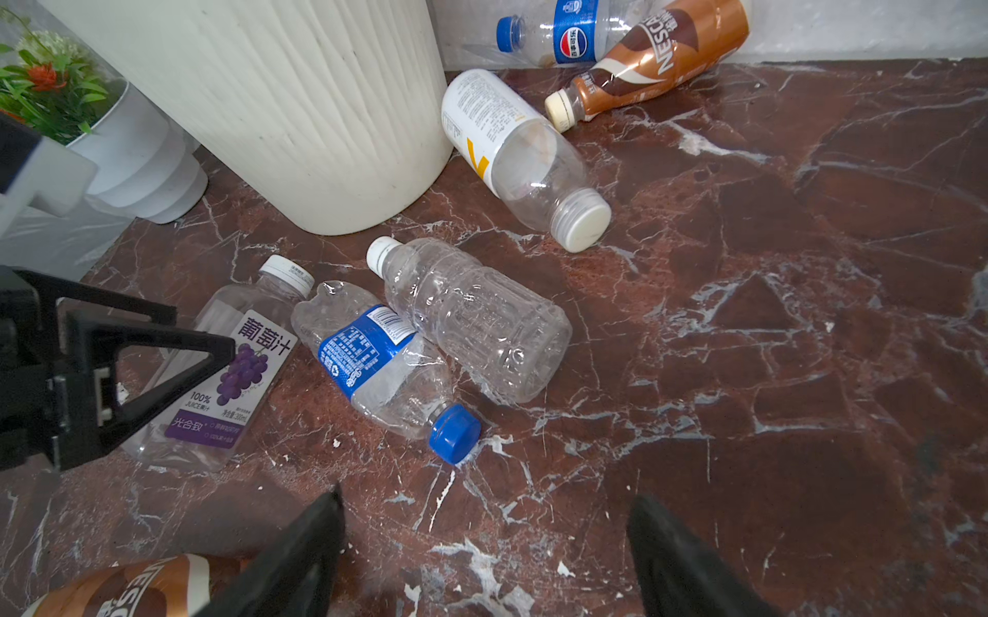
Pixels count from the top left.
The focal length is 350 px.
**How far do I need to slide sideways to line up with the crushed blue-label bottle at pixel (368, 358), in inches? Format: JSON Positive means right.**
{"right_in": -2.9}

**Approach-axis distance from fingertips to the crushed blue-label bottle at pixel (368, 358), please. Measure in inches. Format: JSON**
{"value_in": 5.3}

